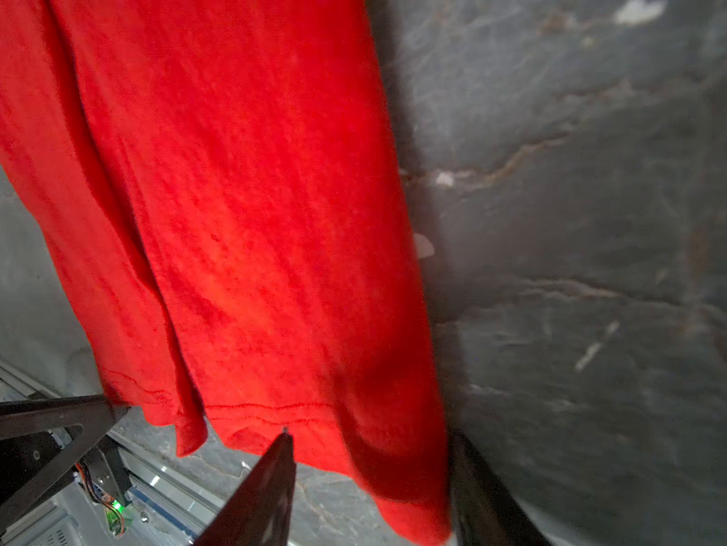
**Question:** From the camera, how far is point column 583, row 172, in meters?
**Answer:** 0.06 meters

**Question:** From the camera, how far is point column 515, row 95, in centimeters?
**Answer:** 6 centimeters

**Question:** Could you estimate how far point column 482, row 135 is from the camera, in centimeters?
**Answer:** 7 centimeters

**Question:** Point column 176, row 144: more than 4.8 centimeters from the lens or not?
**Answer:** yes

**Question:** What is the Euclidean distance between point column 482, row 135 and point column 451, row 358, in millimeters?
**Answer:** 55 millimeters

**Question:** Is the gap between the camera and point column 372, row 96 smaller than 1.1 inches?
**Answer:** no

